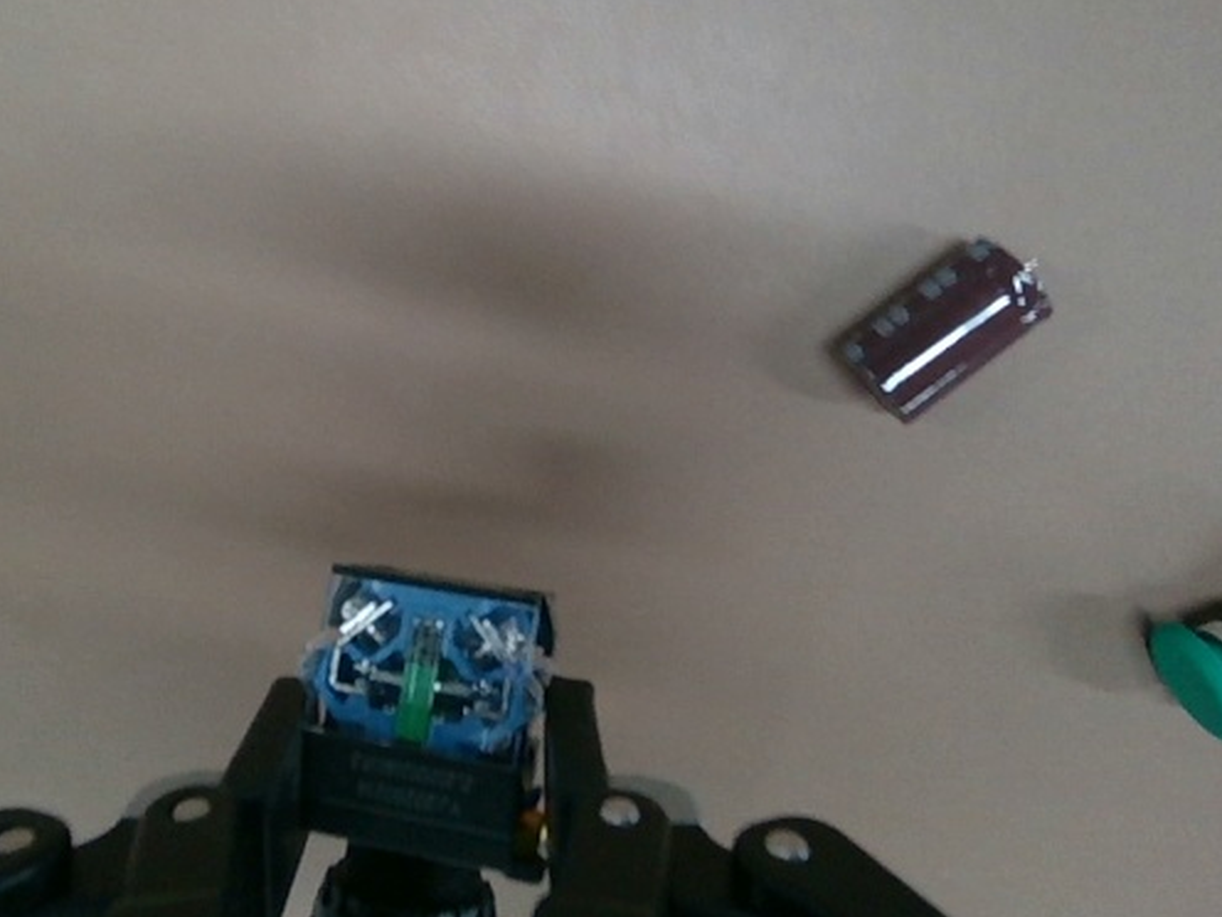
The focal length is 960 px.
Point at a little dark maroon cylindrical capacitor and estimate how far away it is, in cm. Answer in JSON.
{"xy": [944, 326], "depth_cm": 26.6}
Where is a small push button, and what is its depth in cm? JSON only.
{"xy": [424, 713], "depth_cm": 14.2}
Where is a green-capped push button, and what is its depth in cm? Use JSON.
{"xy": [1210, 681], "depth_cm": 28.5}
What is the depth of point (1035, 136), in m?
0.27
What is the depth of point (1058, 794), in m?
0.33
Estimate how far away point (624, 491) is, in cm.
31.1
